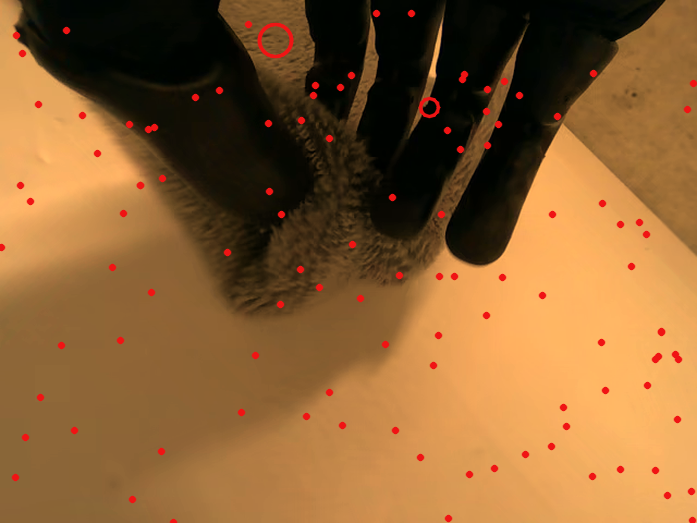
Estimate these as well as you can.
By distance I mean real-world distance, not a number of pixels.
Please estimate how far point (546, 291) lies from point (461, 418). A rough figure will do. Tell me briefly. The distance of point (546, 291) from point (461, 418) is about 14cm.
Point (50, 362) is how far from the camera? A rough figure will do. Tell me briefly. Along the camera's viewing axis, point (50, 362) is 19cm out.
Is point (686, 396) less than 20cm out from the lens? No.
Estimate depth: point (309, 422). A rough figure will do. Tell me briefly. The camera is separated from point (309, 422) by 22cm.
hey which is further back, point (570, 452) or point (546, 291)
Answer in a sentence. In this photo, of point (570, 452) and point (546, 291), the more distant one is point (546, 291).
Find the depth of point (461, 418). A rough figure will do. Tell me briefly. Point (461, 418) is at a depth of 25cm.
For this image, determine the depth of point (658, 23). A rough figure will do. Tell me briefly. From the viewpoint of this photo, point (658, 23) is 50cm away.
